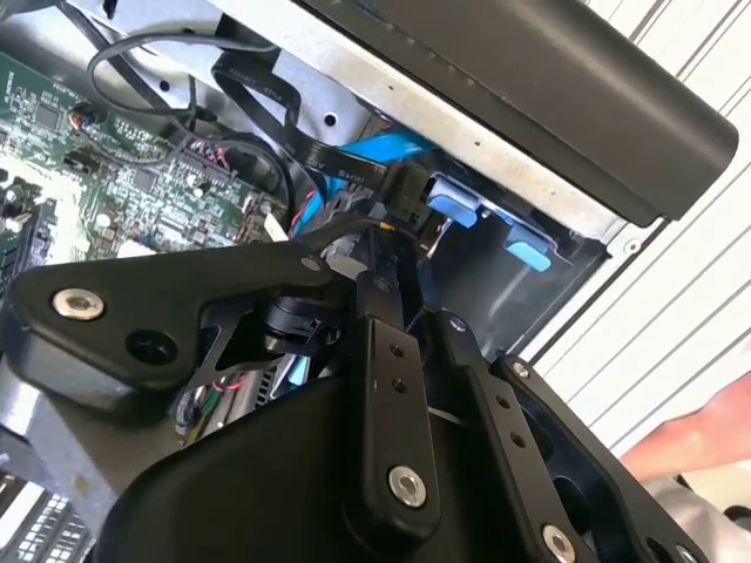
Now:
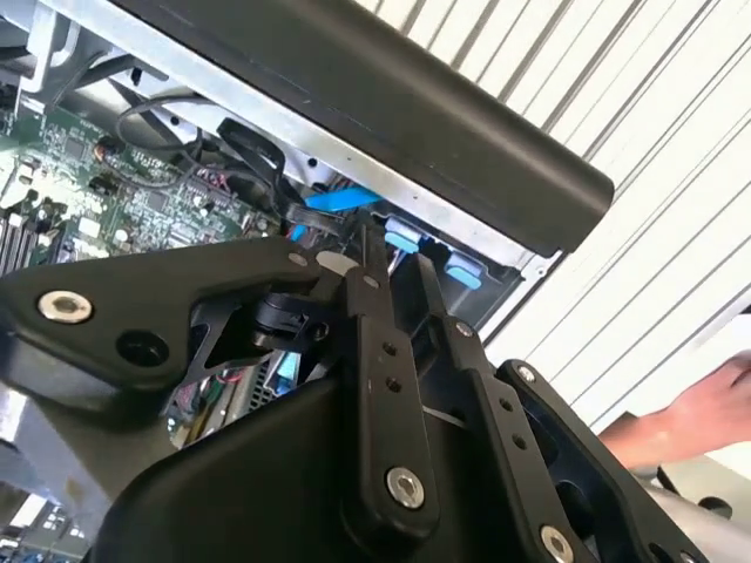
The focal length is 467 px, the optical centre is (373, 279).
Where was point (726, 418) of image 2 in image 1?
out of view
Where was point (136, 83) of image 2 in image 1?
[111, 16]
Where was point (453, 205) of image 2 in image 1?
[527, 155]
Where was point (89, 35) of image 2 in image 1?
out of view
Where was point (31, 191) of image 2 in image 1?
[0, 171]
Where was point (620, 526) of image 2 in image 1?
on the gripper
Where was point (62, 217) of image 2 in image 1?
[36, 201]
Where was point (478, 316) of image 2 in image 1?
[539, 307]
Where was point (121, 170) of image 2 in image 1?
[102, 144]
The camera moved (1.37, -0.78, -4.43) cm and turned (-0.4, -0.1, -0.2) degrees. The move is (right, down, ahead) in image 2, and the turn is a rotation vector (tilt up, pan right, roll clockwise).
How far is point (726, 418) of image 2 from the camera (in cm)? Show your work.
Match in image 1: out of view, so can't triangulate
Estimated depth: about 54.7 cm
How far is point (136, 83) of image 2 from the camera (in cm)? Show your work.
Match in image 1: (111, 16)
Lens distortion: small
With the camera's turn undone = (111, 16) rotated by (0.4, 0.1, 0.2) degrees = (112, 11)
Disparity in y = 11 - 83 = -72 px
Pixels from centre = 11 - 279 = -268 px
Depth = (focal length * move down - pixels from centre * move ahead) / disparity = (467 * (-0.78) - (-268) * (-4.43)) / (-72) = (-364.26 - 1187.24) / (-72) = -1551.5 / (-72) = 21.5 cm
